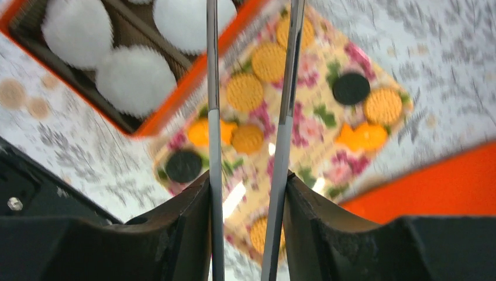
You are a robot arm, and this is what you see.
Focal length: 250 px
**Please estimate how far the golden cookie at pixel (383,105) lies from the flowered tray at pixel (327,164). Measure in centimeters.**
10.2 cm.

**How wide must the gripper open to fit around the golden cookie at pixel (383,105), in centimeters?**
4.8 cm.

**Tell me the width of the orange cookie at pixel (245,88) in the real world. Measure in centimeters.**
4.7 cm.

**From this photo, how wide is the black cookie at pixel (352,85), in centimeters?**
4.7 cm.

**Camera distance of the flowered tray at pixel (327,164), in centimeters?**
33.6 cm.

